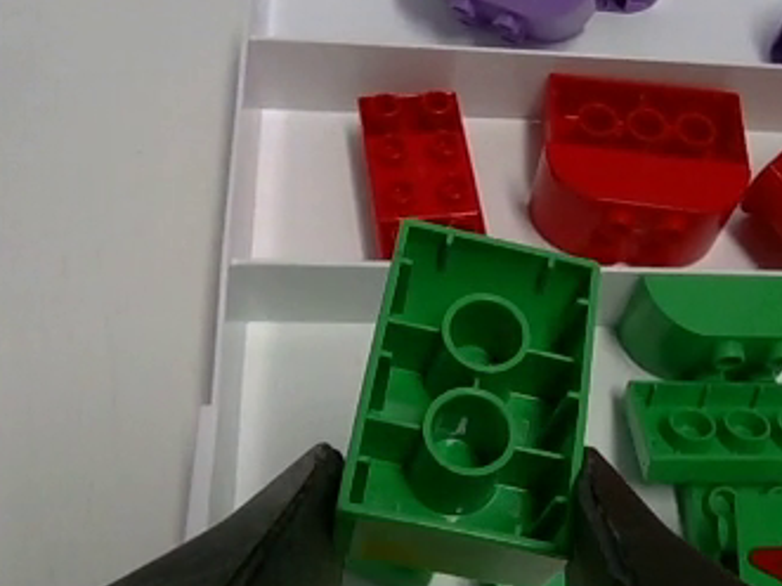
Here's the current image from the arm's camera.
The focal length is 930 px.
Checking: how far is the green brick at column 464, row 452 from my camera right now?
0.135 m.
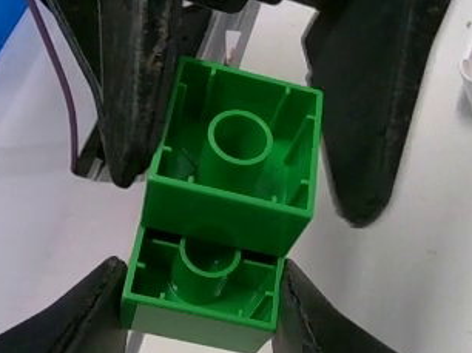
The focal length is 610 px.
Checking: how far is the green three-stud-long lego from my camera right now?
0.121 m.
